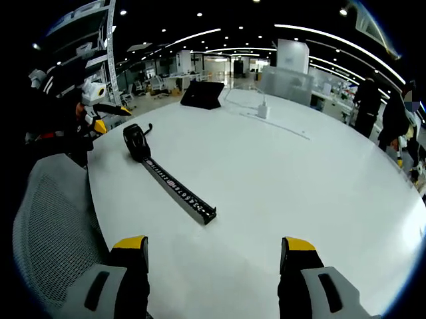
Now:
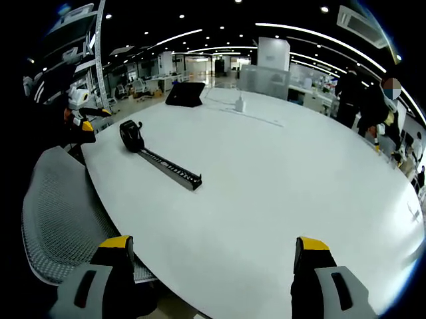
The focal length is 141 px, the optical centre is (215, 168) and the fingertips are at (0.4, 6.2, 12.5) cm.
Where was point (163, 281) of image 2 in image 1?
out of view
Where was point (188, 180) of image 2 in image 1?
[199, 212]
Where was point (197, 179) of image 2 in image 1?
[210, 211]
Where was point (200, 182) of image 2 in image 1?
[214, 215]
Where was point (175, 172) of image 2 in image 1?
[183, 198]
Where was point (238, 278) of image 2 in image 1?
out of view
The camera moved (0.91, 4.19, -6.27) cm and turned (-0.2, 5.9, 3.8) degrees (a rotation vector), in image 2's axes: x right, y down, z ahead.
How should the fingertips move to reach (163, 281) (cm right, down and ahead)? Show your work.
Match in image 1: out of view, so can't triangulate
Depth by eye ≈ 13.3 cm
Right of the camera ≈ -6.9 cm
Down from the camera ≈ 15.0 cm
Offset = (right, down, depth) - fingertips = (-6.9, 15.0, 13.3) - (0.4, 6.2, 12.5) = (-7.3, 8.8, 0.8) cm
Between the fingers? no
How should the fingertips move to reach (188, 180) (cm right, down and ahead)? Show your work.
Match in image 1: (199, 212)
Lens distortion: small
With the camera's turn undone = (199, 212) rotated by (0.2, -5.9, -3.8) degrees = (187, 214)
Parallax in y = 214 - 180 = 34 px
Pixels from centre = 214 - 168 = 46 px
Depth = (focal length × move down - pixels from centre × move ahead) / parallax = (141 × 4.19 - 46 × (-6.27)) / 34 = (590.79 - (-288.42)) / 34 = 879.21 / 34 = 25.9 cm
Right of the camera = (x - centre x) × depth / focal length = (188 - 215) × 25.9 / 141 = -5.0 cm
Down from the camera = (y - centre y) × depth / focal length = (180 - 168) × 25.9 / 141 = 2.2 cm
Offset = (right, down, depth) - fingertips = (-5.0, 2.2, 25.9) - (0.4, 6.2, 12.5) = (-5.4, -4.0, 13.4) cm
Between the fingers? no
